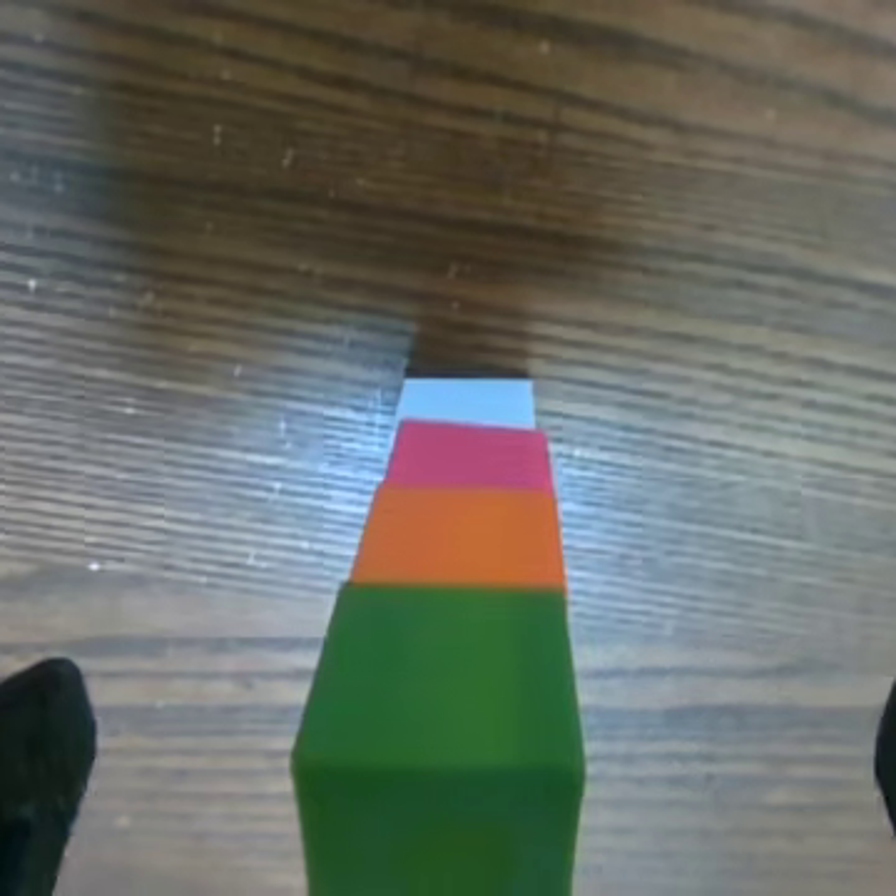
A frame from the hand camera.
What's the distance from the claw tips to the green cube? Report lengths in meters.
0.025 m.
